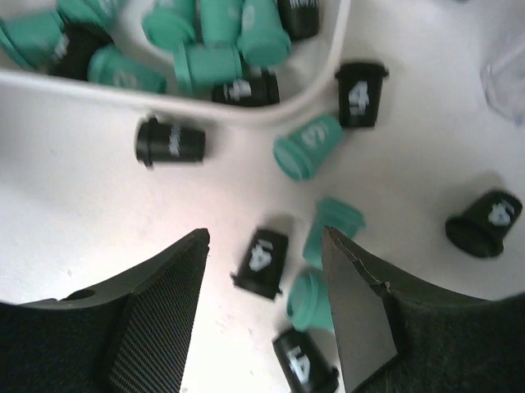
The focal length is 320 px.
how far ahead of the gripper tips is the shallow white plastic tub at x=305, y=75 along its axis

14.0 cm.

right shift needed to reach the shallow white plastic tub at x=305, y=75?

Yes.

